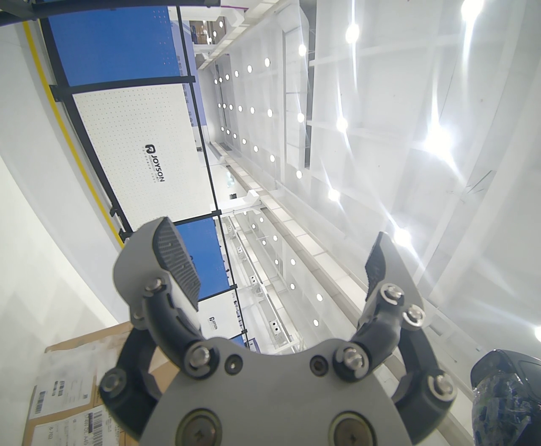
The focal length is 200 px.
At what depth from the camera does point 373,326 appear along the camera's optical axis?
6.7 cm

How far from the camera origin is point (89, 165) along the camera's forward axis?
1.88m

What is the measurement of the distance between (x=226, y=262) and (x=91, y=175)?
6.452 feet

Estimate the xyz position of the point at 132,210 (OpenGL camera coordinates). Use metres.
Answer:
(-1.591, 0.133, -2.182)

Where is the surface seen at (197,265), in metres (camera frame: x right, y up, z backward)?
(-1.109, -0.605, -2.851)

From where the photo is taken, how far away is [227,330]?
144.67 inches

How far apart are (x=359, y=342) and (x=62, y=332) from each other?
1.883ft

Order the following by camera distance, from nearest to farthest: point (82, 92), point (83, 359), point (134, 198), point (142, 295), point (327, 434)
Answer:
point (327, 434), point (142, 295), point (83, 359), point (82, 92), point (134, 198)

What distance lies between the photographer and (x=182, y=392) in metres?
0.05

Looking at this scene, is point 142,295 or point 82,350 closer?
point 142,295

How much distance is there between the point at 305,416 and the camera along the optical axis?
0.155 feet

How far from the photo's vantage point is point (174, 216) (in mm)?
2409

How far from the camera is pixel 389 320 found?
69mm

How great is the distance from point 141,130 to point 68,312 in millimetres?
2043

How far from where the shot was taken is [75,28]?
1.41 metres

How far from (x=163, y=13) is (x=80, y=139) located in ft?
4.42

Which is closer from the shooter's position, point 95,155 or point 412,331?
point 412,331

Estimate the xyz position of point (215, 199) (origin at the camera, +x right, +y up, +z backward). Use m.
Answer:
(-0.766, 0.293, -2.565)

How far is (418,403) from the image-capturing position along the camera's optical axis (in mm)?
55

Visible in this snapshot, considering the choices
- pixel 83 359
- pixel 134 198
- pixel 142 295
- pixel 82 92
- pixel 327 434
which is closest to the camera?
pixel 327 434

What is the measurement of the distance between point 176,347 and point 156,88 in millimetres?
2425

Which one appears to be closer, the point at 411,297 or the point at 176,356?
the point at 176,356

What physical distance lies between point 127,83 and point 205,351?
8.098 ft
